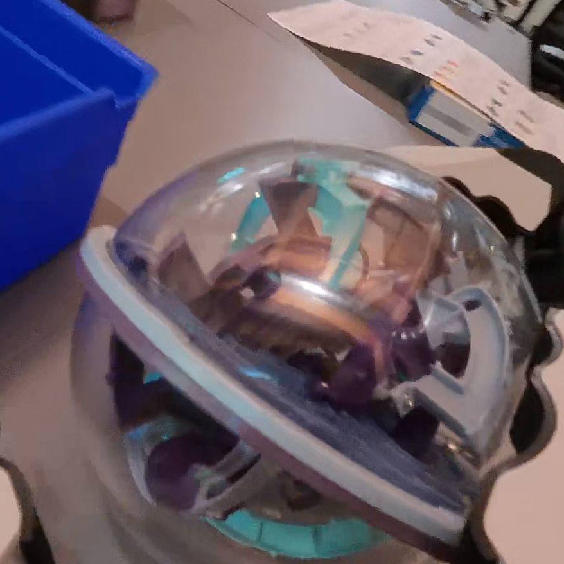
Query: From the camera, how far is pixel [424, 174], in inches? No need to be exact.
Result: About 6 inches.
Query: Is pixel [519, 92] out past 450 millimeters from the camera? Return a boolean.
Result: True
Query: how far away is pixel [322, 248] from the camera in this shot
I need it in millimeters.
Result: About 126 millimeters.
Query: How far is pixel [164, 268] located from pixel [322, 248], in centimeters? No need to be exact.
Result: About 4 centimeters.
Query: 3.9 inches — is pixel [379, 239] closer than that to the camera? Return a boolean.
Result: False
